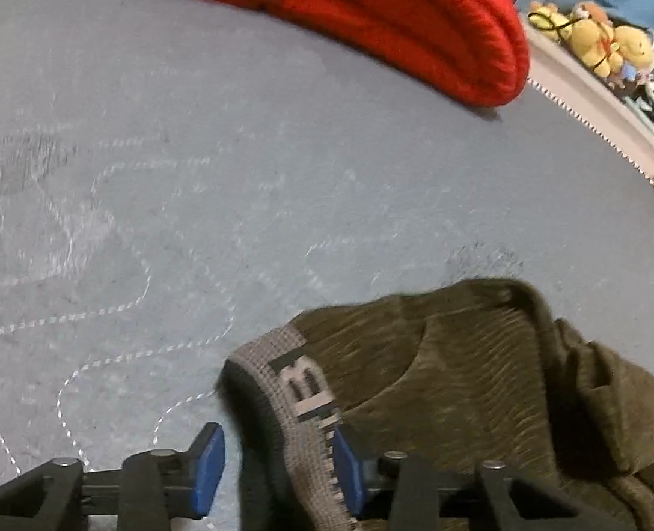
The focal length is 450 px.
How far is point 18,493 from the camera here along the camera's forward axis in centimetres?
6.7

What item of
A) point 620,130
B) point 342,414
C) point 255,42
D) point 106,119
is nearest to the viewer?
point 342,414

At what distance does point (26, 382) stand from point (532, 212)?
0.581 metres

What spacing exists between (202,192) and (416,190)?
0.727ft

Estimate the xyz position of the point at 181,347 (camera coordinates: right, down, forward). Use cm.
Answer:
(-8.0, 4.4, 23.7)

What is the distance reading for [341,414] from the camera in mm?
218

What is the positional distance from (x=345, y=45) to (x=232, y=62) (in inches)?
10.10

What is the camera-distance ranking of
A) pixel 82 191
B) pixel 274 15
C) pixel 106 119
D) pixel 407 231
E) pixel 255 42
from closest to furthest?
pixel 82 191 < pixel 106 119 < pixel 407 231 < pixel 255 42 < pixel 274 15

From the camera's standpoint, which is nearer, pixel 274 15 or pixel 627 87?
pixel 274 15

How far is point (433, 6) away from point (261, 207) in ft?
1.541

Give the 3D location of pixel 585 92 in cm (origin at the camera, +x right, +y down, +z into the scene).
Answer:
(77.5, -54.2, 111.5)

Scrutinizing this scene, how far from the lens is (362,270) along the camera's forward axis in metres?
0.337

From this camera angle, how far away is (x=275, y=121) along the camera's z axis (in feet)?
1.395

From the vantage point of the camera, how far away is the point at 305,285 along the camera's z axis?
0.303 meters

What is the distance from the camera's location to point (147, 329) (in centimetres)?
23.4

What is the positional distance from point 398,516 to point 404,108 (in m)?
0.582

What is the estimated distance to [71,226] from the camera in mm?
254

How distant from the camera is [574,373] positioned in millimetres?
261

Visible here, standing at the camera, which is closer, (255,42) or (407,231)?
(407,231)

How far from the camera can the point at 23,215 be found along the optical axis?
0.796 feet

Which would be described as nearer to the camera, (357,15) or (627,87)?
(357,15)

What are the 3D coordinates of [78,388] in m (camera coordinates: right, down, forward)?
(-0.125, 0.059, 0.196)

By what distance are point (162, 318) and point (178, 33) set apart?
417 mm
